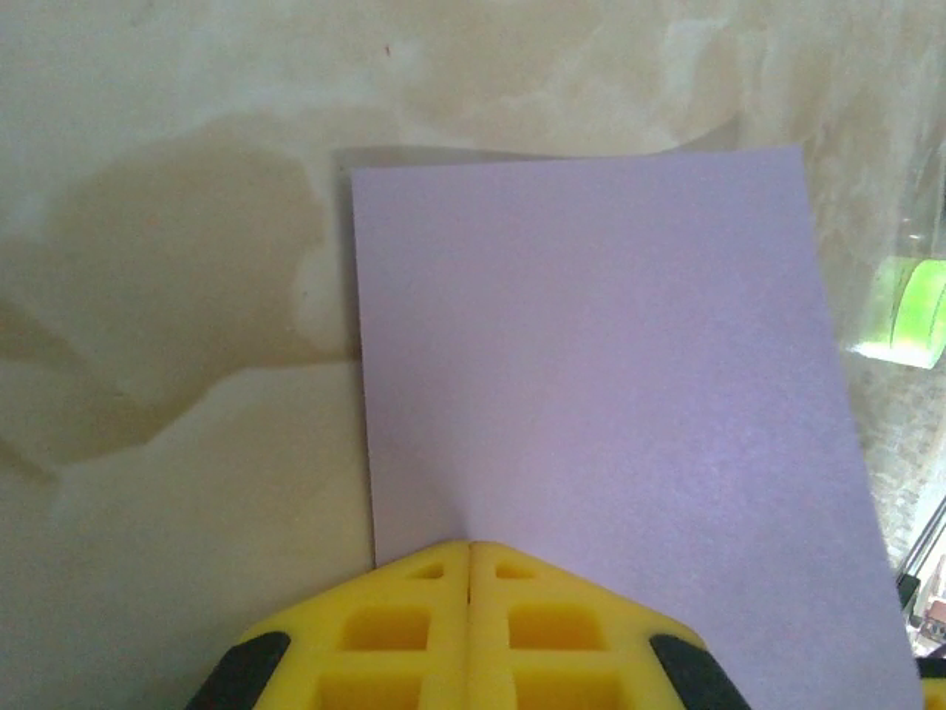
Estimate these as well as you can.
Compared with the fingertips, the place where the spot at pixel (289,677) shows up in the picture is lower.
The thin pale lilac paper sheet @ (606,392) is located 0.038 m from the end effector's fingertips.
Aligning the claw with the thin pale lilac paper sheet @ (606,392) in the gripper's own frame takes 0.023 m to the right and 0.023 m up.
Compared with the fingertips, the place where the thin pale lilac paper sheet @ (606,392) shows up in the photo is higher.
